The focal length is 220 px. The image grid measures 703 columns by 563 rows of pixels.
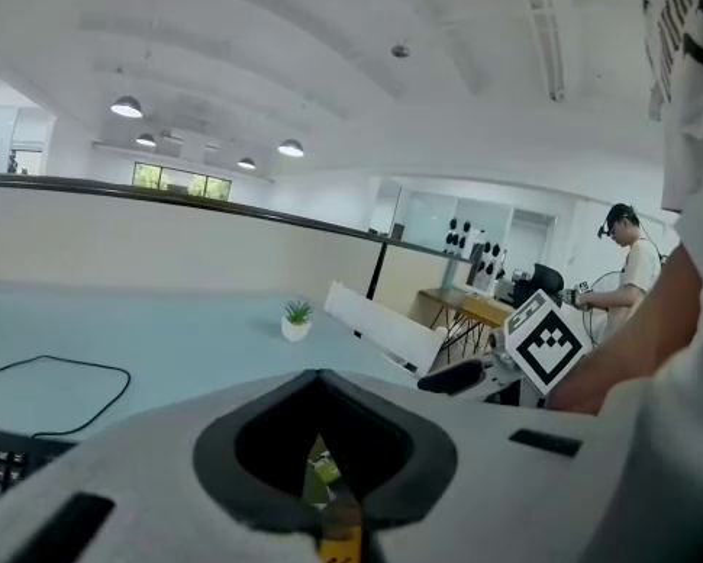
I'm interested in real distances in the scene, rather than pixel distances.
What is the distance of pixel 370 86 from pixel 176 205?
175.61 inches

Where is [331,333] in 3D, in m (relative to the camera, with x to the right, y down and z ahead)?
(-0.052, 0.137, 0.572)

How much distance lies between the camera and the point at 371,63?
2.61 m

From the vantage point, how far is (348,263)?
37.71 inches

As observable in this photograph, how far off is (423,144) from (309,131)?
344.2 centimetres

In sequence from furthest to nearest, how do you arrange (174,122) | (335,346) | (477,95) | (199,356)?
1. (174,122)
2. (477,95)
3. (335,346)
4. (199,356)

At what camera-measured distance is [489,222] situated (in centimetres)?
442.4

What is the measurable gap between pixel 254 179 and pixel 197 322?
22.723 feet

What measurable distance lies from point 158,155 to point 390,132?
619.3cm

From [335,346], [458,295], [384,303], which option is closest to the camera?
[335,346]

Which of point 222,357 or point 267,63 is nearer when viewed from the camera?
point 222,357

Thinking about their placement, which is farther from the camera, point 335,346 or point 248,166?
point 248,166

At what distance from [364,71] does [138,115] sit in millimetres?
3824

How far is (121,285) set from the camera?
374 millimetres

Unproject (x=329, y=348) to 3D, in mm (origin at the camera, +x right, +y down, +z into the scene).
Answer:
(-48, 157, 497)

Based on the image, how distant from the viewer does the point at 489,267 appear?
4.46 metres

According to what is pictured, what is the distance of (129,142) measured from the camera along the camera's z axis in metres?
3.36

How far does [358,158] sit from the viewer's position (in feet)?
13.93

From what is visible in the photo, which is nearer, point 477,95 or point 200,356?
point 200,356

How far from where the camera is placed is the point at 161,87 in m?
2.63

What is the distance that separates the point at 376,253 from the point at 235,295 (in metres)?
0.69

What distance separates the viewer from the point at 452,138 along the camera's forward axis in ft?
9.94

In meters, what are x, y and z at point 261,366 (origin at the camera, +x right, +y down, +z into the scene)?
(-0.159, 0.158, 0.364)
